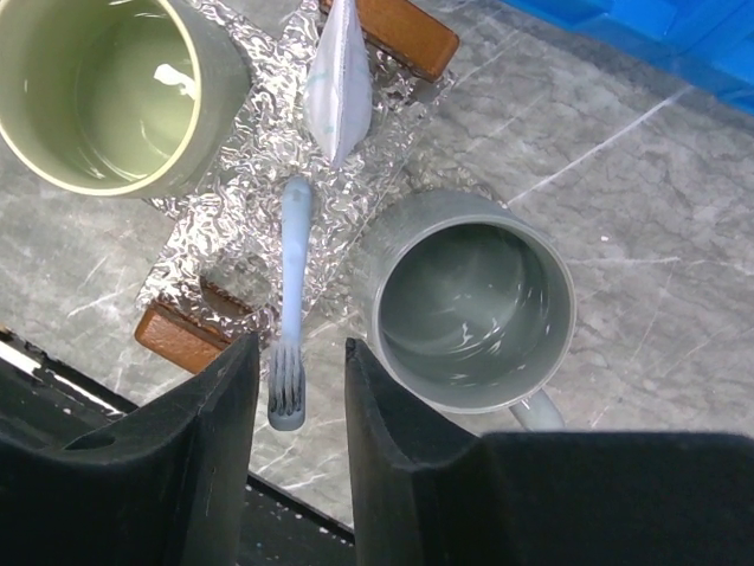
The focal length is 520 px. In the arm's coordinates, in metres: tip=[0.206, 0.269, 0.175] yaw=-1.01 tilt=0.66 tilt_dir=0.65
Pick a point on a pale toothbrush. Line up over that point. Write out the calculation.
Pale toothbrush: at (287, 378)
Spot straight below the gripper: (299, 345)
Error right in the image ≈ -0.003 m
Error up in the image ≈ -0.006 m
Image right, in the arm's axes = (cos(yaw), sin(yaw)) = (cos(-1.01), sin(-1.01)) = (0.532, -0.847)
Image up, in the arm's axes = (-sin(yaw), cos(yaw)) = (0.847, 0.532)
Move = error right · image right + error up · image up = -0.003 · (0.532, -0.847) + (-0.006) · (0.847, 0.532) = (-0.007, -0.001) m
New position = tip + move = (0.206, 0.269) + (-0.007, -0.001) = (0.199, 0.268) m
Distance to move = √((-0.007)² + (-0.001)²) = 0.007 m
Lined up already (within 0.02 m)? 0.007 < 0.02, so yes
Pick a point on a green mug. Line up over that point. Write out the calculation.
Green mug: at (116, 82)
Spot straight below the gripper: (299, 345)
Error right in the image ≈ -0.119 m
Error up in the image ≈ 0.098 m
Image right, in the arm's axes = (cos(yaw), sin(yaw)) = (cos(-1.01), sin(-1.01)) = (0.532, -0.847)
Image up, in the arm's axes = (-sin(yaw), cos(yaw)) = (0.847, 0.532)
Move = error right · image right + error up · image up = -0.119 · (0.532, -0.847) + 0.098 · (0.847, 0.532) = (0.020, 0.153) m
New position = tip + move = (0.206, 0.269) + (0.020, 0.153) = (0.226, 0.422) m
Distance to move = √(0.020² + 0.153²) = 0.154 m
Lined up already (within 0.02 m)? 0.154 ≥ 0.02, so no
